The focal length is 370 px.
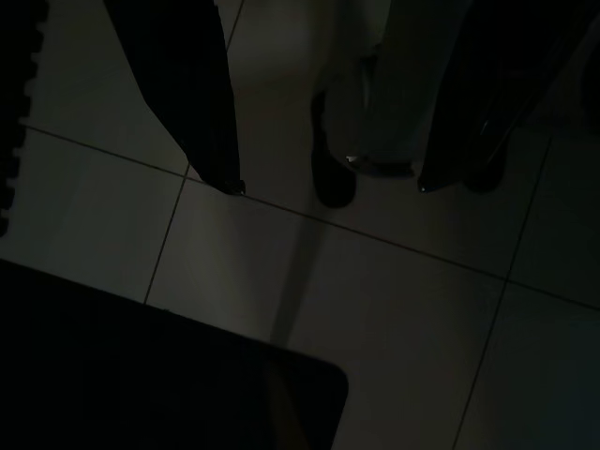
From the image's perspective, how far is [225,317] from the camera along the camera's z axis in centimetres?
63.5

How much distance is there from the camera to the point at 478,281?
2.061ft

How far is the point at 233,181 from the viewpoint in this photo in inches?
3.93

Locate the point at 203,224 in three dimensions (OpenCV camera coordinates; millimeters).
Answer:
(-164, -11, 633)

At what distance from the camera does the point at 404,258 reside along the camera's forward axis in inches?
24.69

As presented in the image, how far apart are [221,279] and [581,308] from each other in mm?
616

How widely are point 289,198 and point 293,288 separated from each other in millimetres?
152

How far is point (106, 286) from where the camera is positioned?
0.643 meters

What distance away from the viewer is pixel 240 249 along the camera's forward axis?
632 millimetres

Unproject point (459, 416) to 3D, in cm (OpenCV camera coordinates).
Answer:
(27.7, 32.2, 64.0)

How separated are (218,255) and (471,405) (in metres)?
0.507

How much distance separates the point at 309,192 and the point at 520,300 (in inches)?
15.91

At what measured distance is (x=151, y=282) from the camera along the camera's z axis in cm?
64.1

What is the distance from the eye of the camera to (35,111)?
63.7 cm

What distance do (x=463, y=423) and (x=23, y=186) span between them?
86.9 cm

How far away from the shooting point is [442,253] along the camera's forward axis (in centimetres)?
62.7

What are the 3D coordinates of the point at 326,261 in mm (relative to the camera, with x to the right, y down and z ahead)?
(45, 50, 629)

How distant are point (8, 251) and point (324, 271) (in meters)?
0.553
